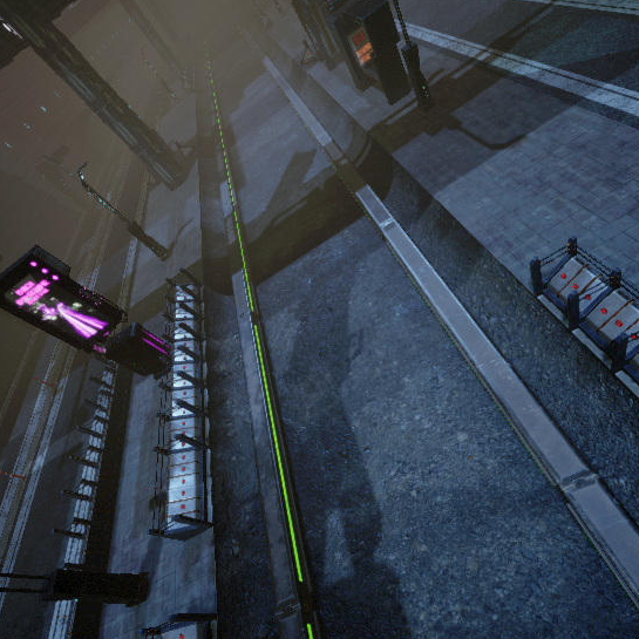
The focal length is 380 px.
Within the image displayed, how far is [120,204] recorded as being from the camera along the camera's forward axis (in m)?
32.8

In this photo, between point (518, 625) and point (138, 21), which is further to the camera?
point (138, 21)

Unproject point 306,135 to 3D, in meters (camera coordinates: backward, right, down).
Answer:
(-23.96, -0.79, -11.49)

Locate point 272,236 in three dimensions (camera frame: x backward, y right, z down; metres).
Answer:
(-19.09, -2.34, -4.15)

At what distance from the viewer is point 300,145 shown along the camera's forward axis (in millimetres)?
23516

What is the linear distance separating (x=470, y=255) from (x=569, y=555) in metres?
7.80

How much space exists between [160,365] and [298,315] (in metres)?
5.68

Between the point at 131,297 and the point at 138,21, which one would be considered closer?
the point at 131,297

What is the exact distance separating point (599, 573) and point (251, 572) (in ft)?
25.0

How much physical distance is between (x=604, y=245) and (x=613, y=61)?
784 centimetres

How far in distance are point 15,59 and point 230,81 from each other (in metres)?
23.7

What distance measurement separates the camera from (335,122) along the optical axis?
22048 millimetres

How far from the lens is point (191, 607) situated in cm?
891

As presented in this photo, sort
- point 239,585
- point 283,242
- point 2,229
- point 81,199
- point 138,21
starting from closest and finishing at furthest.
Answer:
point 239,585 < point 283,242 < point 2,229 < point 81,199 < point 138,21

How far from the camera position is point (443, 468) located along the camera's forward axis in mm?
8852

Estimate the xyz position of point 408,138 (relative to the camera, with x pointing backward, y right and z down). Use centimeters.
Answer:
(-1575, 371, -745)

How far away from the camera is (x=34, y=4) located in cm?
1953

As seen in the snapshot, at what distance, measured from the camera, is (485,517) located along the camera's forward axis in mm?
7864

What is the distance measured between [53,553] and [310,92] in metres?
29.0

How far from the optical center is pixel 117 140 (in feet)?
170

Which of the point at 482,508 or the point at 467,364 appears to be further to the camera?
the point at 467,364

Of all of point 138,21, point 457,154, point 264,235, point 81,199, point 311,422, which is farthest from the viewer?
point 138,21

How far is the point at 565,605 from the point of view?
6.51 meters
